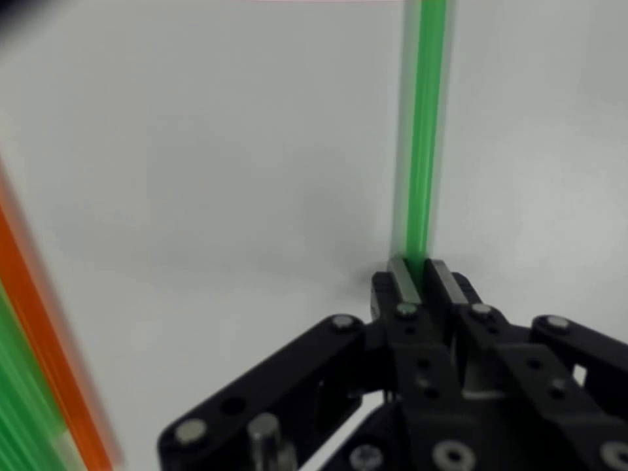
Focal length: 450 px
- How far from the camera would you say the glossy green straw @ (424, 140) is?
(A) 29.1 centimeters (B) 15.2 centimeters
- (B) 15.2 centimeters
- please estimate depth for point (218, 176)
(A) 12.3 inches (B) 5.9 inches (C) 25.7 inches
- (B) 5.9 inches
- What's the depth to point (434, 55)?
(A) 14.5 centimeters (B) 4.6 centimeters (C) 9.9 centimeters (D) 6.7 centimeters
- (A) 14.5 centimeters
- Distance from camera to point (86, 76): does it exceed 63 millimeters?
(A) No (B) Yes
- (B) Yes
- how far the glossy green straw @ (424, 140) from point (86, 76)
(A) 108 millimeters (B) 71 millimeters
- (A) 108 millimeters
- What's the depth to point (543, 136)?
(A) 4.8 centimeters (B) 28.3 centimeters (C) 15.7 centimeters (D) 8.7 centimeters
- (C) 15.7 centimeters
